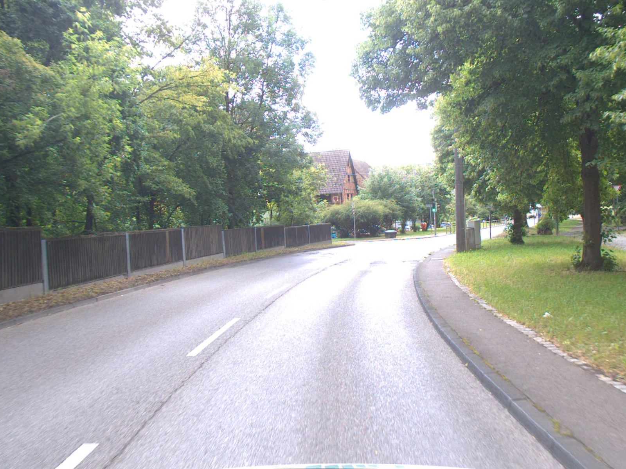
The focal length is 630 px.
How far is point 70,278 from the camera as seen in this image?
501 inches

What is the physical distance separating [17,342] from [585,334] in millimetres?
7183

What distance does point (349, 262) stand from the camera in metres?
24.9

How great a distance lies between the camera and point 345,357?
24.9ft

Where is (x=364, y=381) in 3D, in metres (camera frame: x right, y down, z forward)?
(0.52, 1.41, 6.34)

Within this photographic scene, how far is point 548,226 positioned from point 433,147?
643 inches

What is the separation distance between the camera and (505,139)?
54.8 ft

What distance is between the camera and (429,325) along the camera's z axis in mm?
10003

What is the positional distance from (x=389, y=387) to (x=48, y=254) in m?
8.20

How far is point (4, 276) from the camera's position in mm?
10410

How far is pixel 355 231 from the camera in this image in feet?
205

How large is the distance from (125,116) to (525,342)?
36.6 ft

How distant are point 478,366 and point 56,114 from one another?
8305 millimetres

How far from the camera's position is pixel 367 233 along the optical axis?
213 ft

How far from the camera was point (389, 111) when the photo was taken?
647 inches

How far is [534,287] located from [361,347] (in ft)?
20.4

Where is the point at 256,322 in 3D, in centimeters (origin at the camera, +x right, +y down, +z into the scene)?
(-90, 134, 1015)

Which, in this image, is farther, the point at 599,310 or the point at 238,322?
the point at 238,322

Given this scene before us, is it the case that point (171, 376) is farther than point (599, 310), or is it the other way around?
point (599, 310)

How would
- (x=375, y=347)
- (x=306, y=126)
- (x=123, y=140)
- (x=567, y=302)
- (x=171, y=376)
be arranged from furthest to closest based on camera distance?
(x=306, y=126) → (x=123, y=140) → (x=567, y=302) → (x=375, y=347) → (x=171, y=376)

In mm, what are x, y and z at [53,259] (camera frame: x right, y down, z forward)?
(-4948, 454, 12148)

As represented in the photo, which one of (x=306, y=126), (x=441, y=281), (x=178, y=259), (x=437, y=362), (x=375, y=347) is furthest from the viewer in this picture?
(x=306, y=126)

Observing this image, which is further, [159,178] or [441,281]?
[159,178]
